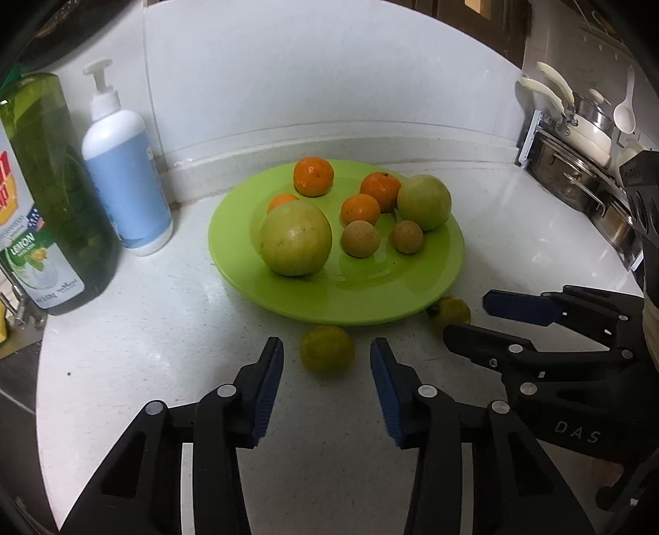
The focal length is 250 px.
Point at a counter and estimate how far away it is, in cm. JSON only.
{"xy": [165, 371], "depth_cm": 13.0}
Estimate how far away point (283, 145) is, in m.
0.259
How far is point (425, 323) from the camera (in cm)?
16.3
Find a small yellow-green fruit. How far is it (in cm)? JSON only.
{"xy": [328, 348], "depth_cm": 12.5}
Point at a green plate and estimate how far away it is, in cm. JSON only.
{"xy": [247, 264], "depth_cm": 16.8}
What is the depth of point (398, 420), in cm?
6.7
